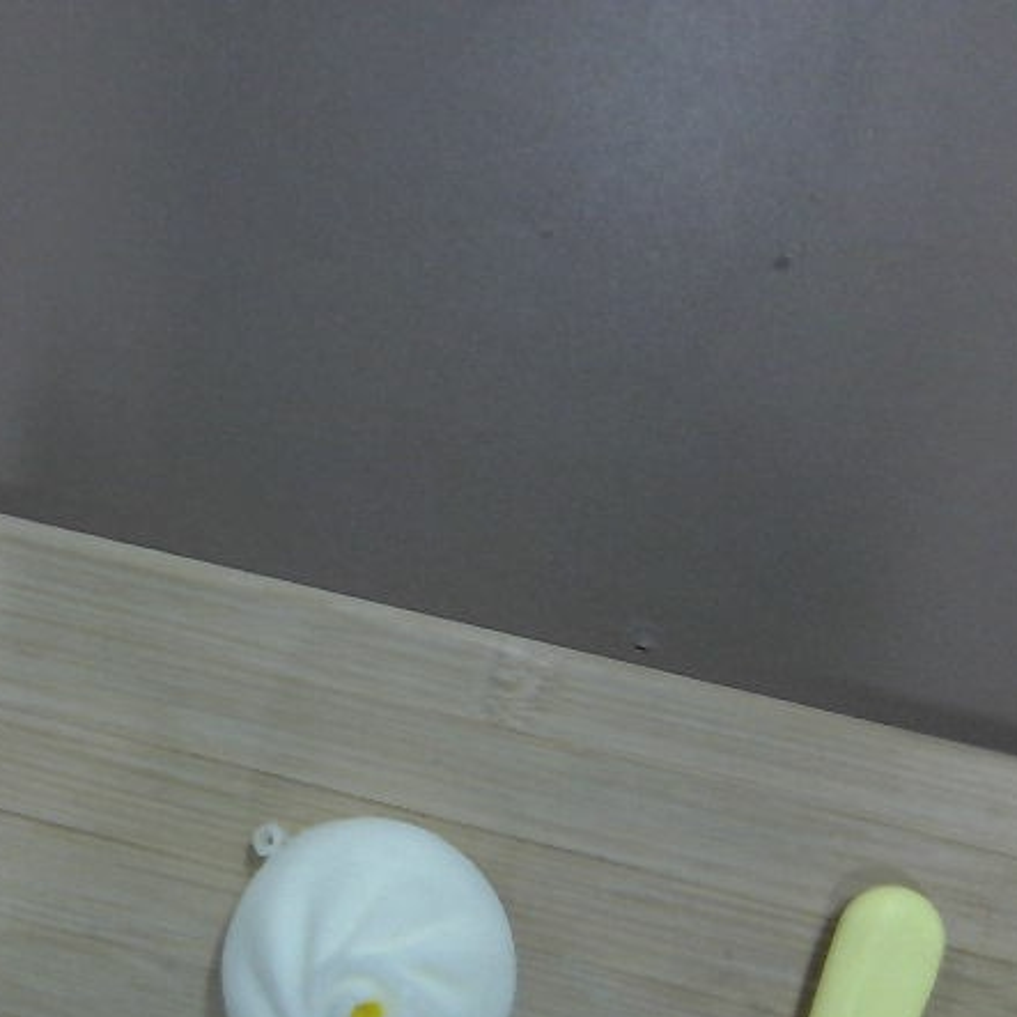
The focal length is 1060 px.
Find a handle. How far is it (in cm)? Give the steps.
Location: (884, 958)
Opposite edges: (818, 986), (919, 1016)
Size in pixels = √((919 - 818)² + (1016 - 986)²) = 105 px
True size ≈ 2.1 cm
Distance from the camera = focal length × true size / size in pixels = 1060 × 2.1 / 105 = 21.2 cm
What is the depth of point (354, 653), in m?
0.234
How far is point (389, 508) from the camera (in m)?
0.251
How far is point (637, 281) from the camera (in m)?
0.249
